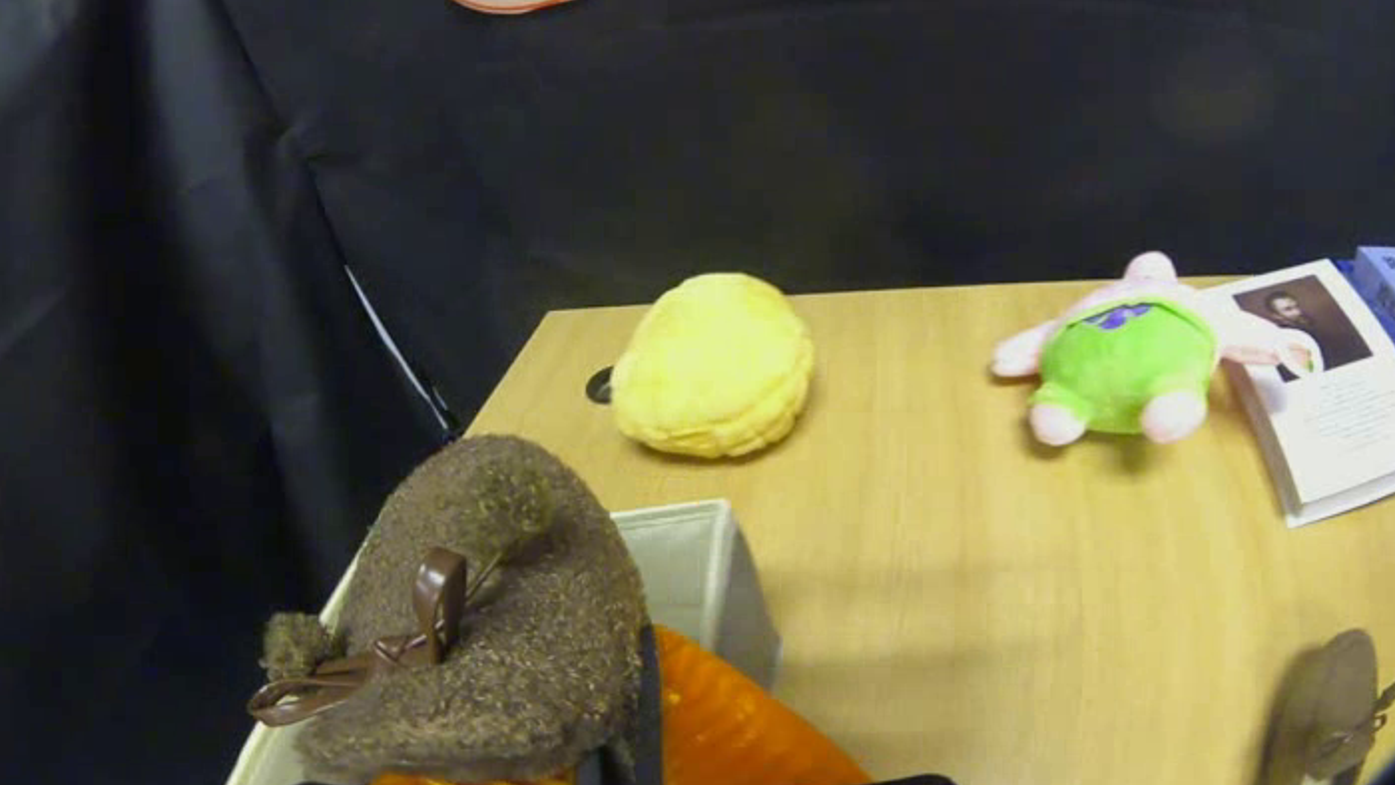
(1) What would you say the width of the yellow round plush is?
Solution: The physical width of the yellow round plush comes out to 14 cm.
(2) Give the depth of the yellow round plush relative to the camera.
Solution: The range from the camera to the yellow round plush is 45 cm.
